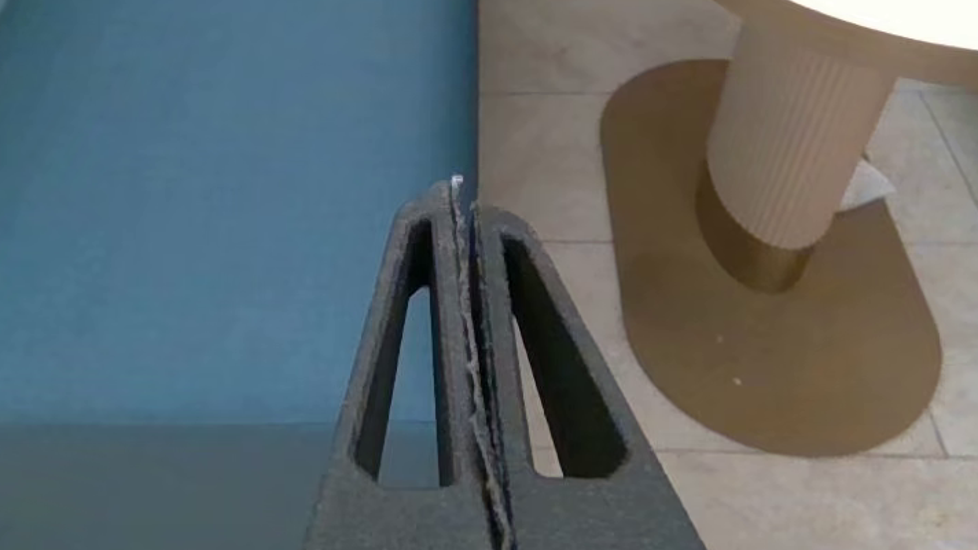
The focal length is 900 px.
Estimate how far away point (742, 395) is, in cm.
105.6
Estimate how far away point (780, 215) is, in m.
1.066
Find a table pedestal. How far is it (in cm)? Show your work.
Position in the image: (778, 321)
Opposite edges: (735, 59), (803, 453)
Apparent size = sqrt((803 - 735)**2 + (453 - 59)**2) = 400 px
Actual size ~ 46.1 cm
Depth = focal length * actual size / apparent size = 900 * 46.1 / 400 = 103.7 cm
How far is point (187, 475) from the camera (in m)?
0.640
